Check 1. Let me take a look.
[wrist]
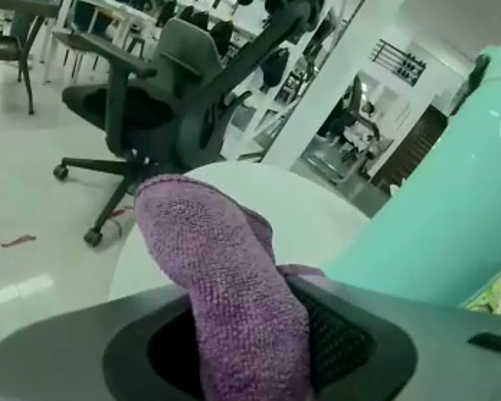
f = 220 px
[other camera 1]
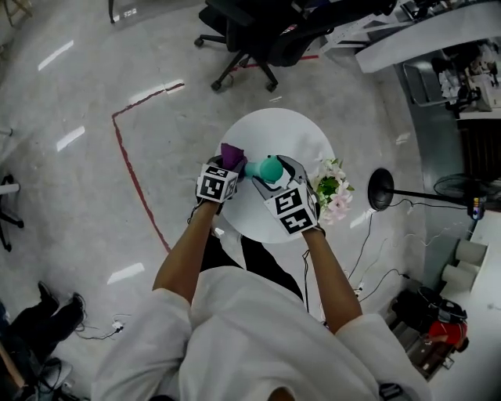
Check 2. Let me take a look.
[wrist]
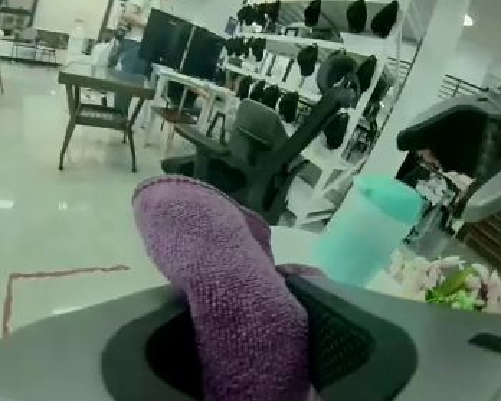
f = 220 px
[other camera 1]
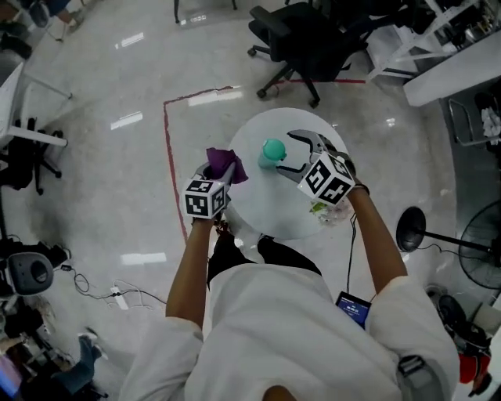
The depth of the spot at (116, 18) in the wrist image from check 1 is 44.8 inches.
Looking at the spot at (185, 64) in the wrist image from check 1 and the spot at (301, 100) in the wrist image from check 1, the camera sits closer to the spot at (185, 64) in the wrist image from check 1.
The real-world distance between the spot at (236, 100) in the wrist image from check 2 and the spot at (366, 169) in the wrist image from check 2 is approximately 58.5 inches.
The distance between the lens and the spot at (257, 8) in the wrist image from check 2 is 71.2 inches.
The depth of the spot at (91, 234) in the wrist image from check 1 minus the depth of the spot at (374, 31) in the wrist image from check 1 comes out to -19.9 inches.
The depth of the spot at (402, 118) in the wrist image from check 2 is 55.8 inches.
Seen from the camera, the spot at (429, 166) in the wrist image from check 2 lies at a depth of 60.4 inches.
